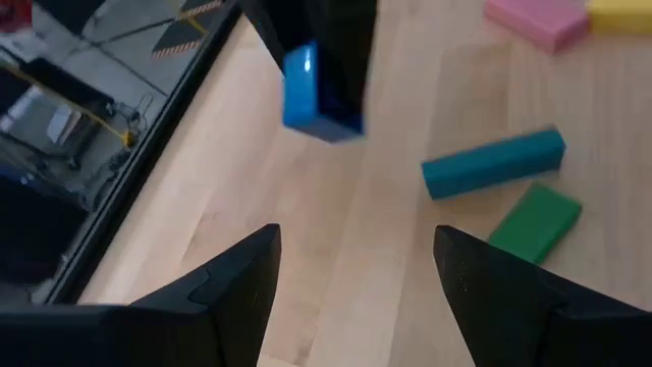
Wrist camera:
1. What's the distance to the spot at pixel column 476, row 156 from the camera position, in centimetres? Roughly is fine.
18 cm
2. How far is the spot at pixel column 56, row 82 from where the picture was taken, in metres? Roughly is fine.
2.37 m
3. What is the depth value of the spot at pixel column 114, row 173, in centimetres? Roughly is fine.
218 cm
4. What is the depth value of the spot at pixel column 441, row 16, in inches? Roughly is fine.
11 in
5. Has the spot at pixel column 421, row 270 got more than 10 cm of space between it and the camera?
yes
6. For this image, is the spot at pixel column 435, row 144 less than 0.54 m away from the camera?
yes
